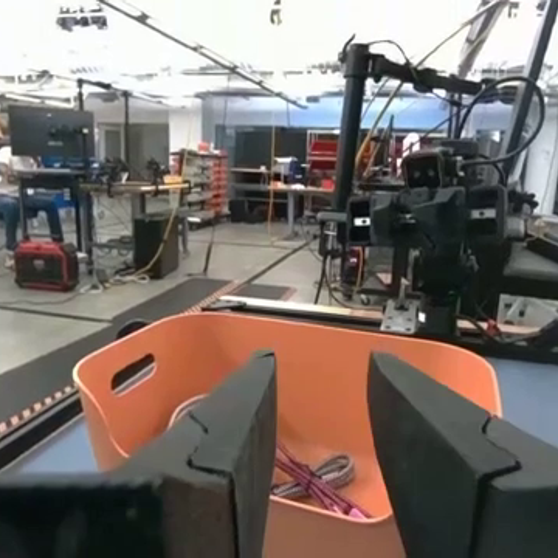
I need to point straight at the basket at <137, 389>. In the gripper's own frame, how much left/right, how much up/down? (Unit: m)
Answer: left 0.13 metres and down 0.17 metres
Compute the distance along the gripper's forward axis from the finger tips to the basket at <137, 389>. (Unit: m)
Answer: 0.26 metres
